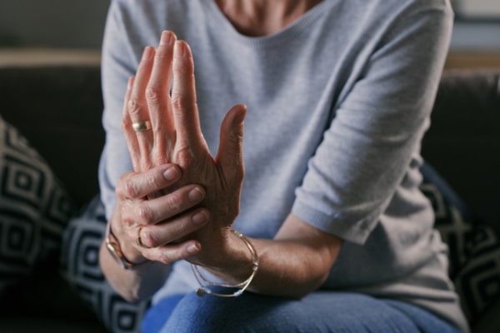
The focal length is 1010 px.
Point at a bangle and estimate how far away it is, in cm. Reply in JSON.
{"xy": [238, 285], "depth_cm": 79.6}
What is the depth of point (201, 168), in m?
0.725
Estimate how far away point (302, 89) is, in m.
0.892
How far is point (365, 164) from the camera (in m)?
0.841
